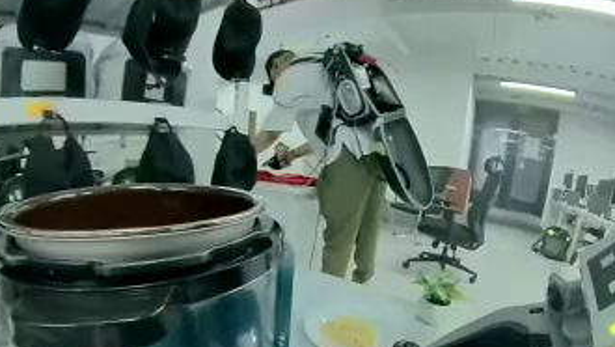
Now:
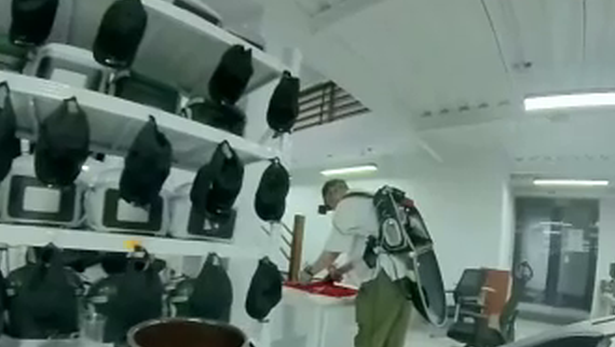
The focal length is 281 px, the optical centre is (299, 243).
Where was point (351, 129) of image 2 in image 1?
[309, 11]
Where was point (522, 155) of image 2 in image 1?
[490, 56]
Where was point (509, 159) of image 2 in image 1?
[476, 58]
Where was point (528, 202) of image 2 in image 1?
[488, 106]
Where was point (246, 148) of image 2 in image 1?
out of view
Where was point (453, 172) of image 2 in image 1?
[418, 66]
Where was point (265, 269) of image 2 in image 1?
[234, 142]
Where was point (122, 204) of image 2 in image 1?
[27, 66]
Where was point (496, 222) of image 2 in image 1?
[460, 119]
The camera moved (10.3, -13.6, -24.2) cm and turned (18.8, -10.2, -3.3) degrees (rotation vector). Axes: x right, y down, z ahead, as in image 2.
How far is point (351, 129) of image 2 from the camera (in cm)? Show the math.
Same point in image 1: (309, 11)
Lens distortion: too large to triangulate
Estimated depth ≈ 422.4 cm
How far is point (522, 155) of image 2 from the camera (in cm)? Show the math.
Same point in image 1: (490, 56)
Lens distortion: too large to triangulate
Estimated depth ≈ 375.4 cm
